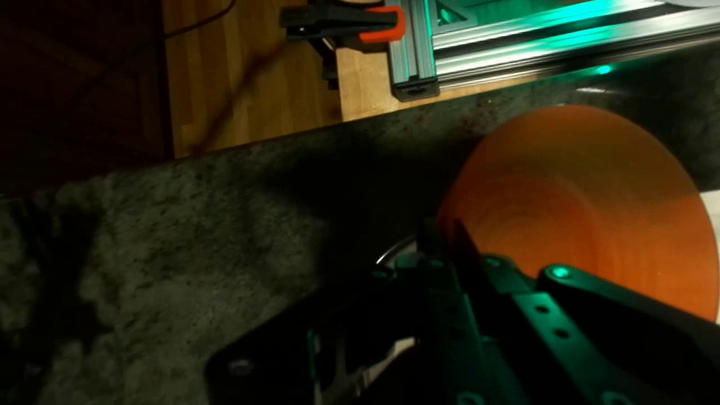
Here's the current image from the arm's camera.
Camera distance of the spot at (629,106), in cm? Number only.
25.7
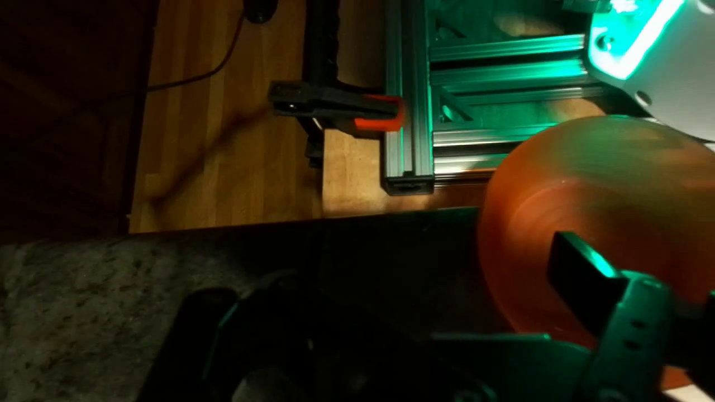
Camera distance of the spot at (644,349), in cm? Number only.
8.4
